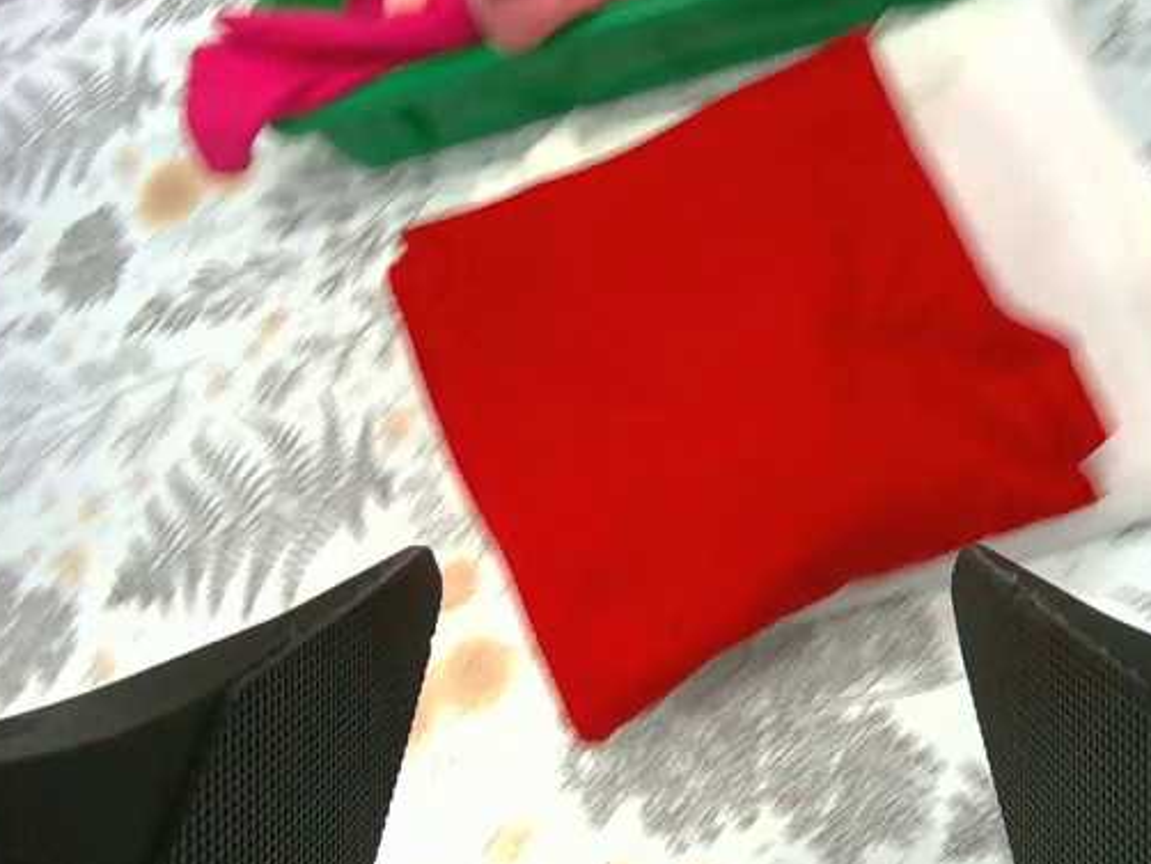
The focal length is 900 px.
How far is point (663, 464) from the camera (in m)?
0.30
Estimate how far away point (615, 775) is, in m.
0.34
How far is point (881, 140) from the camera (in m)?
0.31
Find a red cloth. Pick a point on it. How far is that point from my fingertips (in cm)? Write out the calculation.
Where the fingertips would meet: pixel (694, 566), depth: about 14.9 cm
Red cloth: pixel (734, 388), depth: about 29.3 cm
Ahead = object depth - fingertip depth = 29.3 - 14.9 = 14.4 cm
Right of the fingertips: about 1.2 cm
Down from the fingertips: about -3.9 cm
Total distance = sqrt(ahead^2 + right^2 + down^2) = sqrt(14.4^2 + 1.2^2 + (-3.9)^2) = 15.0 cm
